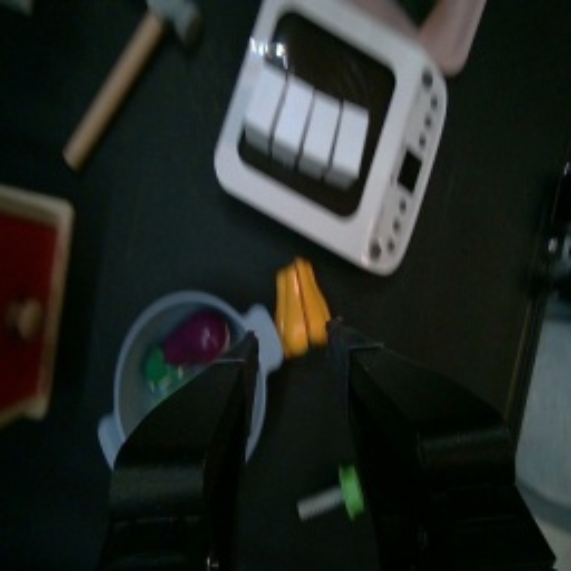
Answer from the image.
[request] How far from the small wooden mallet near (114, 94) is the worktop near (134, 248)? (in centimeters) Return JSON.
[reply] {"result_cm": 11.3}
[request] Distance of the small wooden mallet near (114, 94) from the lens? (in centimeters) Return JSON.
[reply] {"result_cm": 33.8}
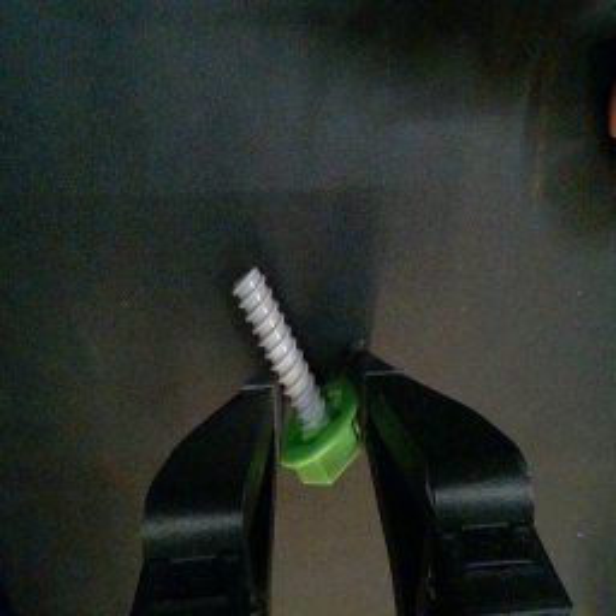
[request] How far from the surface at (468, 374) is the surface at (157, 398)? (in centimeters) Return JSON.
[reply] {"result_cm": 11.5}
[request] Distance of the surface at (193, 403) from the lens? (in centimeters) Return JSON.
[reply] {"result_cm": 14.1}
